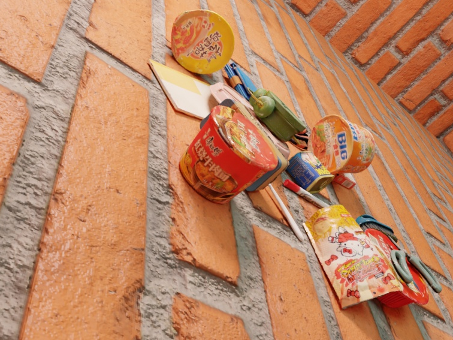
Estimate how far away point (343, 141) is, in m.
1.328
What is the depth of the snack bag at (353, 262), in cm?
103.2
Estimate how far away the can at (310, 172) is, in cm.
124.1
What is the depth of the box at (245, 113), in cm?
102.2
